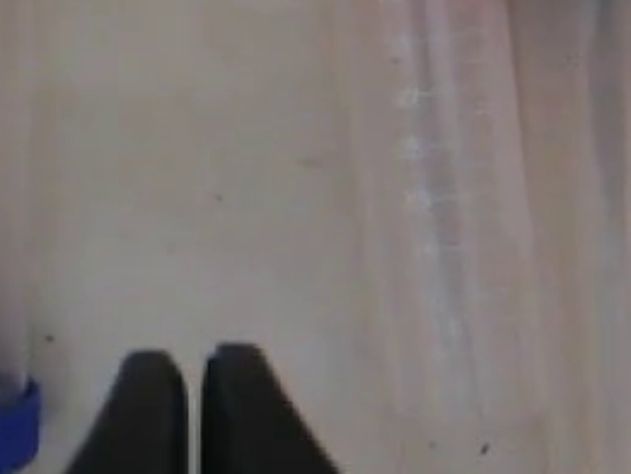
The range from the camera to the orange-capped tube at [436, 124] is 8.8 inches.
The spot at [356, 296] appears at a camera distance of 9.0 inches.
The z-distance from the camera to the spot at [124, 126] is 8.9 inches.
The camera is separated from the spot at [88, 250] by 9.0 inches.
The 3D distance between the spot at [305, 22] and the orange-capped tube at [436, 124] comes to 1.2 inches.
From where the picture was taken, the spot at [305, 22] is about 8.6 inches away.
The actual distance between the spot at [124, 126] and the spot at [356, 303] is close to 2.2 inches.
